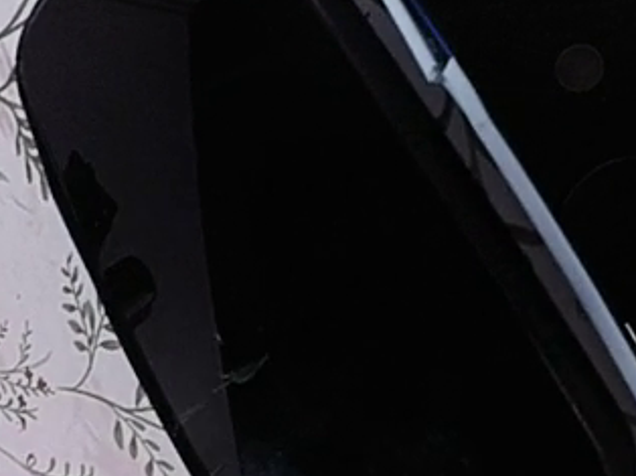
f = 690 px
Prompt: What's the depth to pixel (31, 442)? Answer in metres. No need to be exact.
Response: 0.18 metres.

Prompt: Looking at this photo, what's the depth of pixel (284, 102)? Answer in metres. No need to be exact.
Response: 0.11 metres.

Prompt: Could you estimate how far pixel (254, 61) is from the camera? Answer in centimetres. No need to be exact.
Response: 11 centimetres.

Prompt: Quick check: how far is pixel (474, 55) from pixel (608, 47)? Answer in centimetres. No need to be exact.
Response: 2 centimetres.

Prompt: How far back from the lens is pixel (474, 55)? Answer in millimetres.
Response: 92 millimetres.

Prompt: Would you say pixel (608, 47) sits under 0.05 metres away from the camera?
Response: No.

